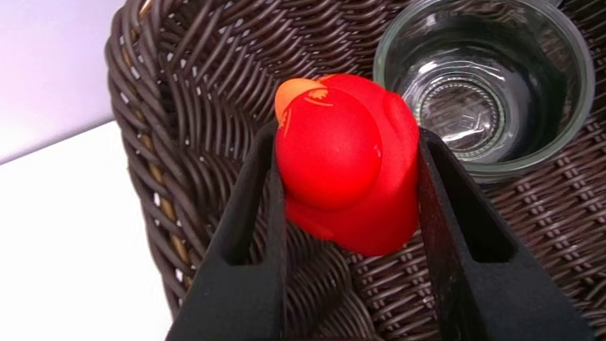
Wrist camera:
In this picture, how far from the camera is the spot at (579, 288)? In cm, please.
about 17.5 centimetres

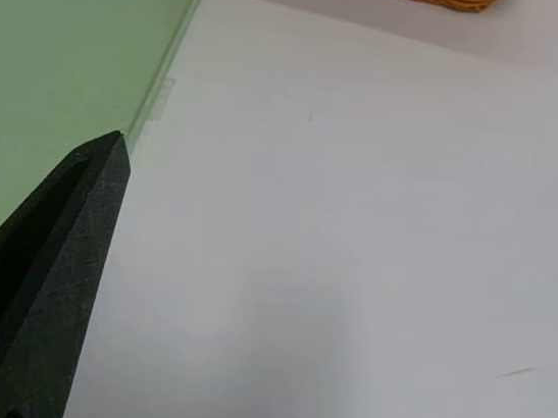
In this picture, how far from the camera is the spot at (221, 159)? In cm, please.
about 33.7 centimetres

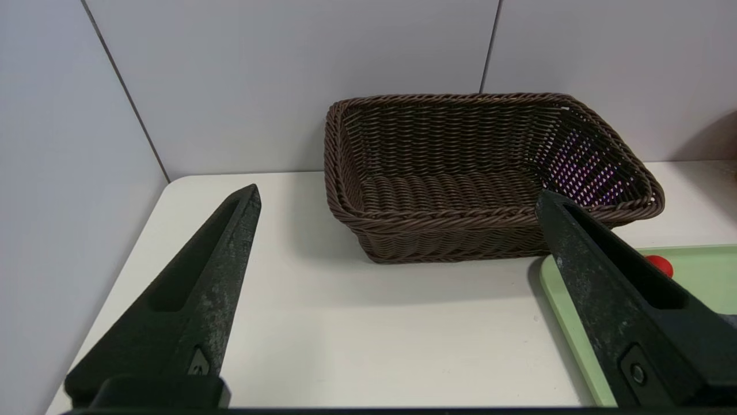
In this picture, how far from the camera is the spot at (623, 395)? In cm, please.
about 7.9 centimetres

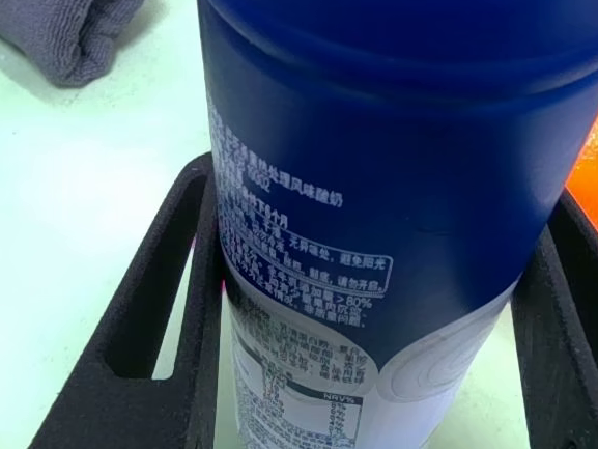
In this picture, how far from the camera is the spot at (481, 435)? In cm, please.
about 18.4 centimetres

